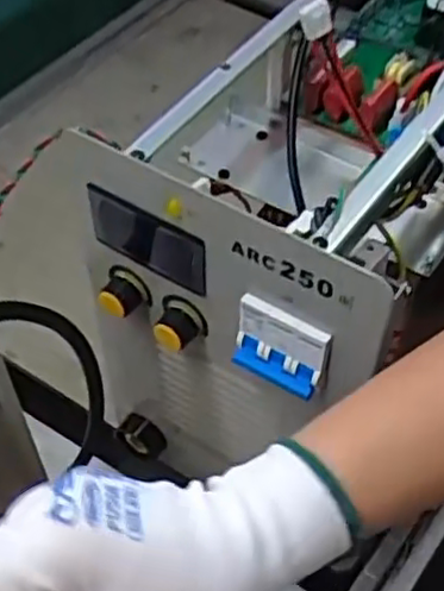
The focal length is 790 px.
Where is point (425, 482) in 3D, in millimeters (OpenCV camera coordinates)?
(83, 75, 313)

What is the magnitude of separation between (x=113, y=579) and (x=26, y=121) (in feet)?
2.607

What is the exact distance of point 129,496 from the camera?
0.287 metres

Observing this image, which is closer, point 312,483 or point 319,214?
point 312,483

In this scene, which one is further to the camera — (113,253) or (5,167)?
(5,167)

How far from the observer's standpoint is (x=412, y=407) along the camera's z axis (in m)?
0.312

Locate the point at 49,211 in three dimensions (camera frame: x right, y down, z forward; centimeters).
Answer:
(-16.9, -8.0, 80.8)

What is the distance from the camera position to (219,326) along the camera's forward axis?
18.08 inches

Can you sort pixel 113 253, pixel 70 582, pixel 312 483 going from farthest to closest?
pixel 113 253 → pixel 312 483 → pixel 70 582

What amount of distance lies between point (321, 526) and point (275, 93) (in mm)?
322

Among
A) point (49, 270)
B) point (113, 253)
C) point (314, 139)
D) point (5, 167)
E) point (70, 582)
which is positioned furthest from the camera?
point (5, 167)

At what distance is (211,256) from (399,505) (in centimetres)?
17.2

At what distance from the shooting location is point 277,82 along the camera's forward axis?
52.8 centimetres

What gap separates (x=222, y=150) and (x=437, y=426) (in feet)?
0.932

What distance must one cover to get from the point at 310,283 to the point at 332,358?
48 millimetres

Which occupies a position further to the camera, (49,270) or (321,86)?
(49,270)

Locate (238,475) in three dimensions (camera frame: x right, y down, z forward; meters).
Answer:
(0.007, 0.074, 0.321)

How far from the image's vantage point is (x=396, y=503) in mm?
309

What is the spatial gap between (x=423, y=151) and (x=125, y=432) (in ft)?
1.017

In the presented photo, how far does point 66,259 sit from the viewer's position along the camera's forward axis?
848 mm

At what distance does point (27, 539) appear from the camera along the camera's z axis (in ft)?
0.871

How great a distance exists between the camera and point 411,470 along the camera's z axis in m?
0.308

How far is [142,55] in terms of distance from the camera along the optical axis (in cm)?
110.0
